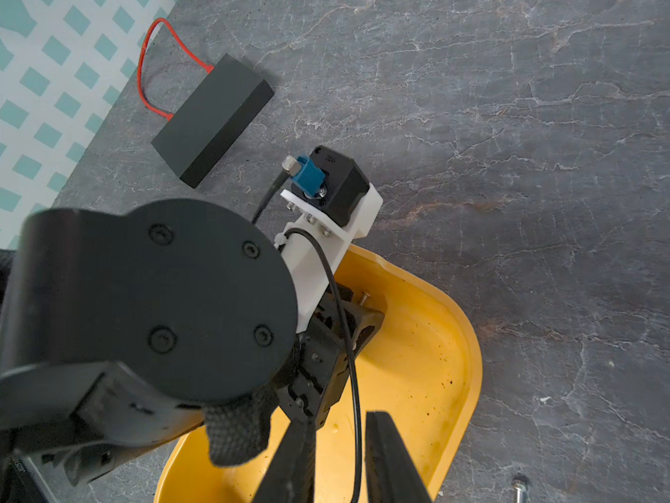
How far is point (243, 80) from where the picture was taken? About 43.1 cm.
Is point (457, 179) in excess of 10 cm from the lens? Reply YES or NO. YES
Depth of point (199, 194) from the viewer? It's 42.8 cm away.
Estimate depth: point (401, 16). I'd estimate 39.8 cm.
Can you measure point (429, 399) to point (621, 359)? About 12.9 cm, straight-line.
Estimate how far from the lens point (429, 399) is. I'd estimate 24.7 cm.
